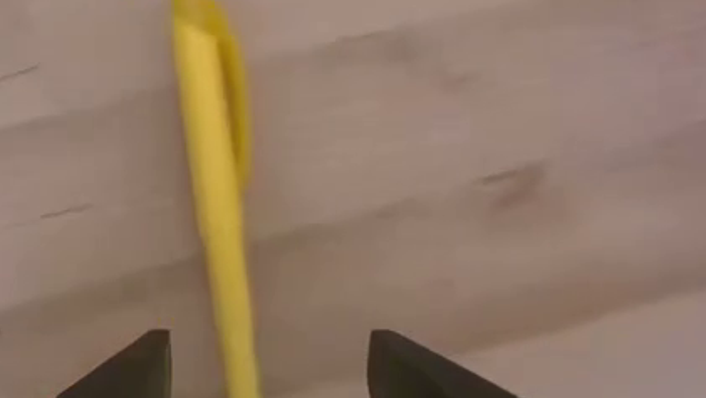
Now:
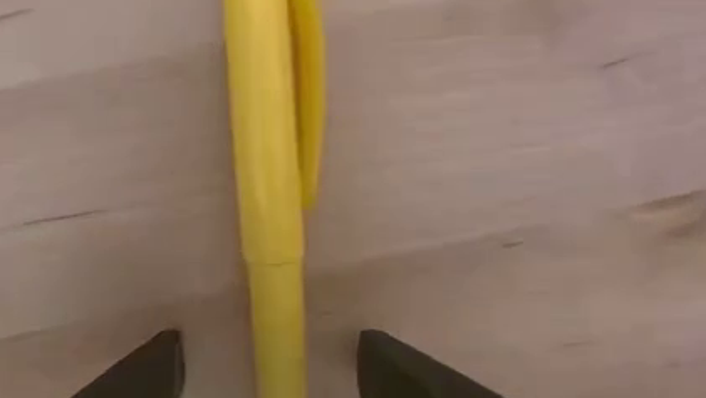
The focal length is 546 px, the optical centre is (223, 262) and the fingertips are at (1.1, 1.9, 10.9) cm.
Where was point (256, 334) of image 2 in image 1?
[213, 290]
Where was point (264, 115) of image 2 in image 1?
[205, 131]
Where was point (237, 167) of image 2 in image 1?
[191, 166]
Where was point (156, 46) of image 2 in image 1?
[128, 88]
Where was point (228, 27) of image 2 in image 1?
[179, 73]
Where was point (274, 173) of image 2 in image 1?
[217, 170]
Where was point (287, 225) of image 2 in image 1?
[230, 211]
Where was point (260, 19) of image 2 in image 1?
[201, 65]
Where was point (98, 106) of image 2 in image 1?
[88, 133]
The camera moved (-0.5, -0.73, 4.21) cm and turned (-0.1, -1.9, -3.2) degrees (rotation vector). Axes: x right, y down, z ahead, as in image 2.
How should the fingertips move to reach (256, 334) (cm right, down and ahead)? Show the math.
Same point in image 1: (213, 290)
Lens distortion: small
With the camera's turn undone = (213, 290) rotated by (0.1, 1.9, 3.2) degrees = (230, 289)
Shift in y = 289 − 334 = -45 px
Pixels from centre = 289 − 262 = 27 px
Depth = (focal length × move down − pixels from centre × move ahead) / shift = (546 × (-0.73) − 27 × 4.21) / (-45) = (-398.58 − 113.67) / (-45) = -512.25 / (-45) = 11.4 cm
Right of the camera = (x − centre x) × depth / focal length = (256 − 223) × 11.4 / 546 = 0.7 cm
Down from the camera = (y − centre y) × depth / focal length = (334 − 262) × 11.4 / 546 = 1.5 cm
Offset = (right, down, depth) − fingertips = (0.7, 1.5, 11.4) − (1.1, 1.9, 10.9) = (-0.4, -0.4, 0.5) cm
Would closing now pinch that exact spot? maybe
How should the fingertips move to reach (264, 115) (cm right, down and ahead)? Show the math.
Same point in image 1: (205, 131)
Lens distortion: small
With the camera's turn undone = (205, 131) rotated by (0.1, 1.9, 3.2) degrees = (230, 130)
Shift in x = 230 − 264 = -34 px
Pixels from centre = 230 − 223 = 7 px
Depth = (focal length × move right − pixels from centre × move ahead) / shift = (546 × (-0.5) − 7 × 4.21) / (-34) = (-273 − 29.47) / (-34) = -302.47 / (-34) = 8.9 cm
Right of the camera = (x − centre x) × depth / focal length = (264 − 223) × 8.9 / 546 = 0.7 cm
Down from the camera = (y − centre y) × depth / focal length = (115 − 262) × 8.9 / 546 = -2.4 cm
Offset = (right, down, depth) − fingertips = (0.7, -2.4, 8.9) − (1.1, 1.9, 10.9) = (-0.4, -4.3, -2.0) cm
Would closing now pinch that exact spot? no
